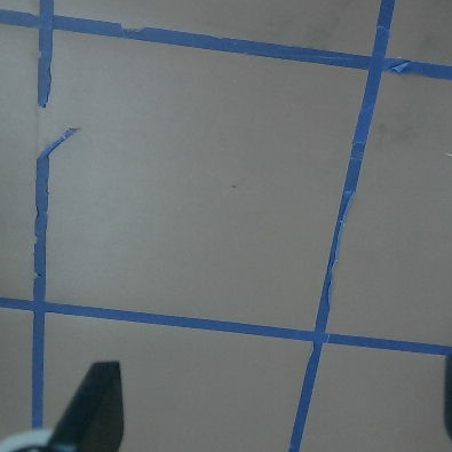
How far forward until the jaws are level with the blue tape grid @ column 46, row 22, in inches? 9.3 in.
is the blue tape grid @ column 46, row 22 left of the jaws Yes.
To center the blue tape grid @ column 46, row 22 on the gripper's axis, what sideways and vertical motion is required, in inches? 6.0 in left, then 5.8 in up.
